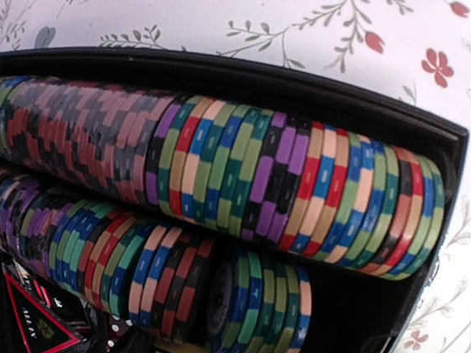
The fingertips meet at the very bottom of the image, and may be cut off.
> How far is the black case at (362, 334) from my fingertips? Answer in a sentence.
The fingertips are 0.052 m from the black case.
